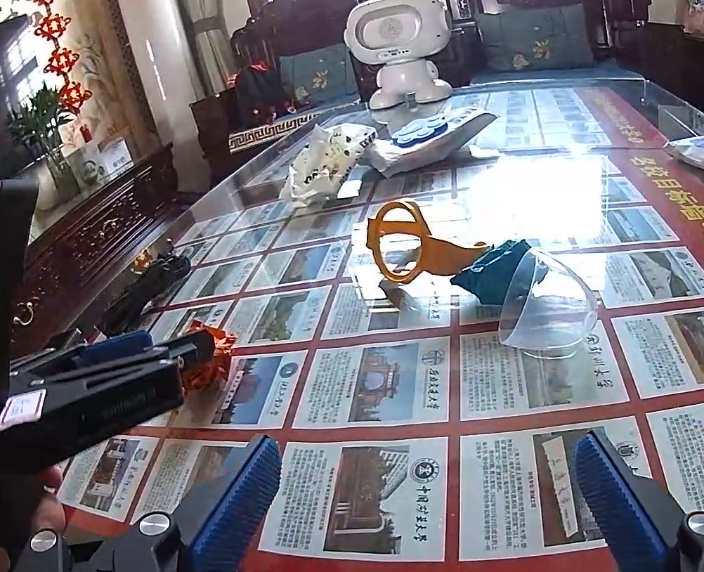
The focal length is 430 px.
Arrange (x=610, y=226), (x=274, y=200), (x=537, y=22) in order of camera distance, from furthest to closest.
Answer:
1. (x=537, y=22)
2. (x=274, y=200)
3. (x=610, y=226)

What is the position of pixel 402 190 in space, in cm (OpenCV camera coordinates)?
(6.1, -12.1, 52.9)

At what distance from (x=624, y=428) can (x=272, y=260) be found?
0.376m

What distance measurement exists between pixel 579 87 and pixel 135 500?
1130mm

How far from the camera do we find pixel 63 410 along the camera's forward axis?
0.391 feet

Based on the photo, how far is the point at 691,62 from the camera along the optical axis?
1.044 m

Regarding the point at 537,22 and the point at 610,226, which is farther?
the point at 537,22

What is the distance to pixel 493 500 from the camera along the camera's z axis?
0.589ft

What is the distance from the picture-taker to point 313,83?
6.766 ft

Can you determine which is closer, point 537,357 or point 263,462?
point 263,462

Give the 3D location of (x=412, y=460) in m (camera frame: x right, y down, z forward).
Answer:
(0.030, 0.093, 0.214)

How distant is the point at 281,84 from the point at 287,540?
2.249 m

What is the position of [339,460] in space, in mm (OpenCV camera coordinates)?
(-9, 97, 228)

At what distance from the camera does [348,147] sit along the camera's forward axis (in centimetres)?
57.7

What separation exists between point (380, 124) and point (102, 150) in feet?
5.351

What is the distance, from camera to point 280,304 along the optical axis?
38.2cm

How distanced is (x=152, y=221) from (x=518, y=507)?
1.968m

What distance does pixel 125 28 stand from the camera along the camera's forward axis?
2.007 metres

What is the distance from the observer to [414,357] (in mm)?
279

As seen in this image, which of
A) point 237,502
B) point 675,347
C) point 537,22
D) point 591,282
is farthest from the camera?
point 537,22

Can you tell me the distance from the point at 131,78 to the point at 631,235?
279.3 centimetres

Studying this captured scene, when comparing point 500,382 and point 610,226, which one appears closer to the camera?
point 500,382

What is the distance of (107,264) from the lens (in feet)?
5.129
